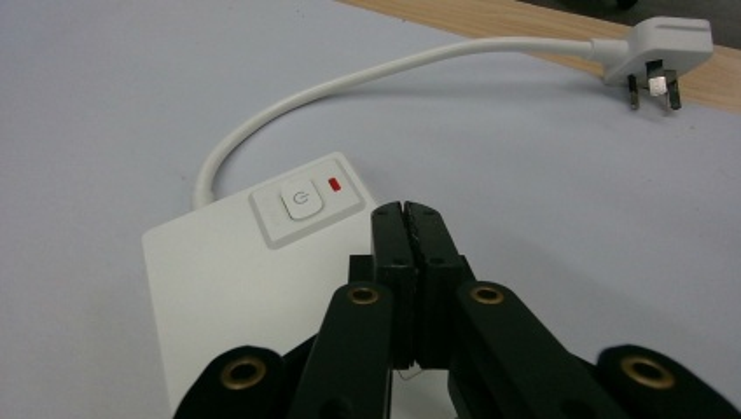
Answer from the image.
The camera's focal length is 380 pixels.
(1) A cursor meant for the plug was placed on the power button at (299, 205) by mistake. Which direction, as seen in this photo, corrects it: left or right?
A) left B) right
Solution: B) right
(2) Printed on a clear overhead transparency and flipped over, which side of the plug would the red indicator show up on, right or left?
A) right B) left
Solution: A) right
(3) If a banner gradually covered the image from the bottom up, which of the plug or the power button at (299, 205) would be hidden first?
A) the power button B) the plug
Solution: A) the power button
